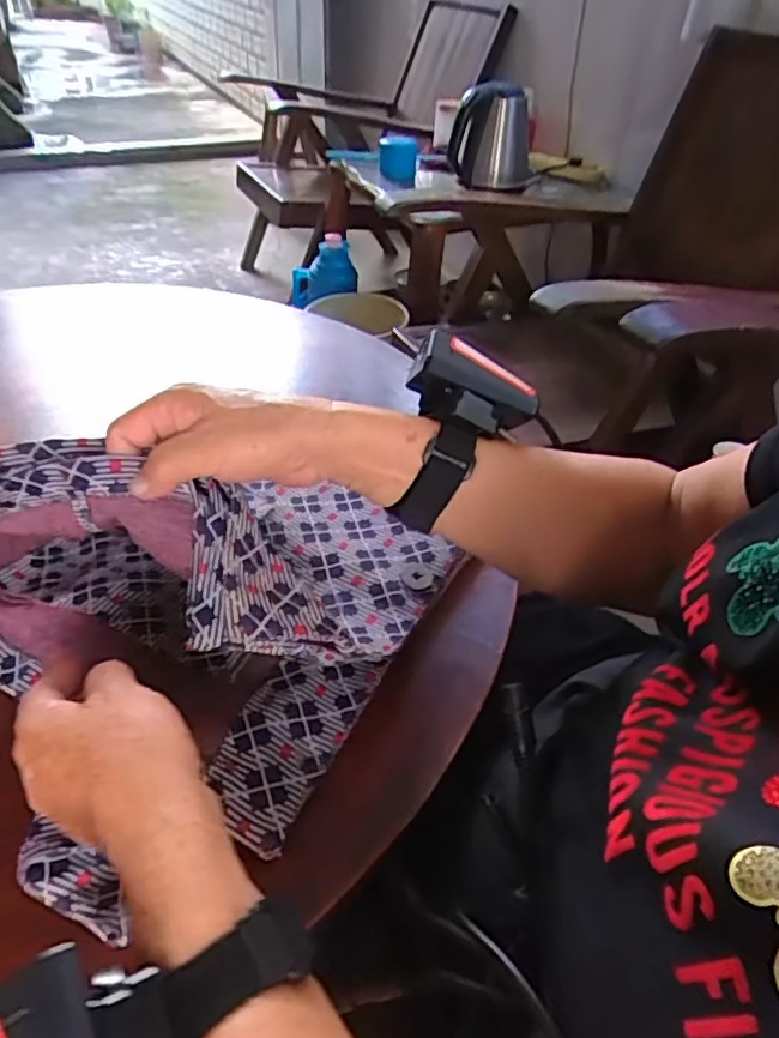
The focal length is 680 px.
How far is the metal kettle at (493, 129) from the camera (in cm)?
126.1
